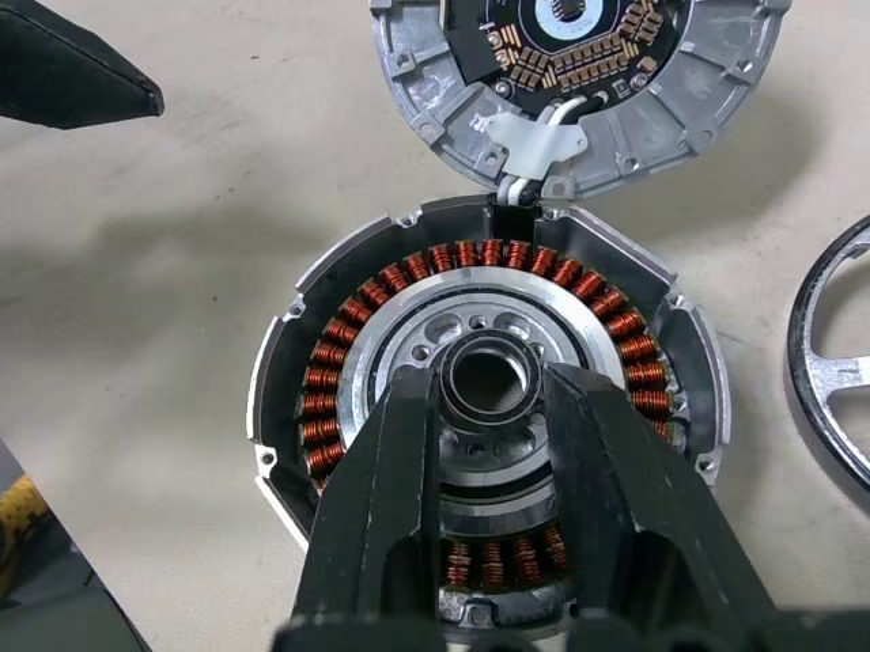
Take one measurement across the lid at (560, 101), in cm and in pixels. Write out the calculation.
Real span ≈ 8.0 cm
Endpoints: (396, 101), (742, 101)
Apparent span = 742 - 396 = 346 px
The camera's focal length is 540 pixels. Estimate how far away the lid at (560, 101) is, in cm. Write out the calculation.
Depth = focal length · real span / apparent span = 540 · 8.0 / 346 = 12.5 cm
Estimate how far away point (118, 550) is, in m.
0.135
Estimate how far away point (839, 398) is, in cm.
12.1
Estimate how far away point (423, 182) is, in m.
0.169
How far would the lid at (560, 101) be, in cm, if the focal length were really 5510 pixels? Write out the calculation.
Depth = focal length · real span / apparent span = 5510 · 8.0 / 346 = 127.4 cm
